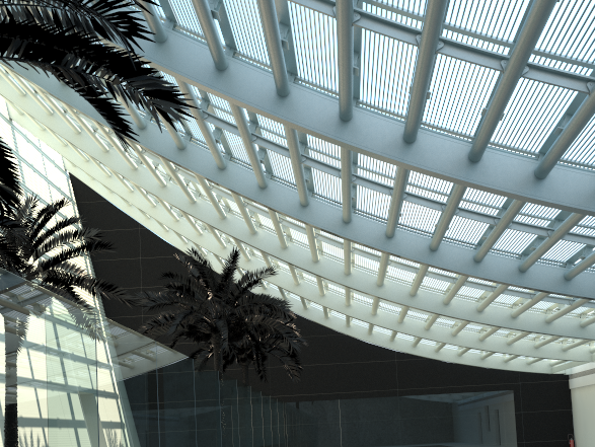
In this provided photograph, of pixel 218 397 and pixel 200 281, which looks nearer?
pixel 218 397

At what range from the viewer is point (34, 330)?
24.0ft

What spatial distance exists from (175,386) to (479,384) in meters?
25.3

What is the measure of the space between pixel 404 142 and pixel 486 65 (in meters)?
3.01

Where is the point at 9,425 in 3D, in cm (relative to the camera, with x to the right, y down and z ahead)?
(-214, 150, 656)

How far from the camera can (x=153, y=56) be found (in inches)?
520

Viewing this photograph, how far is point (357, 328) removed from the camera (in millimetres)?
36407

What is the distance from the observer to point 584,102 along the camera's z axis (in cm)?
992

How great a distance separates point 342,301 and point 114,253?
1217cm

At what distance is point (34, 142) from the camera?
3524 cm

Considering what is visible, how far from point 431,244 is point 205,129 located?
5093 mm

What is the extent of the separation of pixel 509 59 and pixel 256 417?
1639 cm

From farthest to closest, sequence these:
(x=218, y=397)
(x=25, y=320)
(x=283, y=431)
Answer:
1. (x=283, y=431)
2. (x=218, y=397)
3. (x=25, y=320)

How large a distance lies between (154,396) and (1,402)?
16.8 feet

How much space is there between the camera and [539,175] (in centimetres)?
1237

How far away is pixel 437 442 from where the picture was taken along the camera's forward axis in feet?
113

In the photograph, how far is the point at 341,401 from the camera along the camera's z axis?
34954mm

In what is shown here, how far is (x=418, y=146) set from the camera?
41.6 feet

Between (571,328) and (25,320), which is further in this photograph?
(571,328)

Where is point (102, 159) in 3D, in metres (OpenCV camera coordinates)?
(-5.46, -1.73, 25.81)

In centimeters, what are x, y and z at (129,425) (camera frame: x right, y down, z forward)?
(-194, 231, 1005)

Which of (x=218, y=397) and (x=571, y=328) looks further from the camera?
(x=571, y=328)

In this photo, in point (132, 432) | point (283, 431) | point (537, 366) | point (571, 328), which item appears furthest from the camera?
point (537, 366)
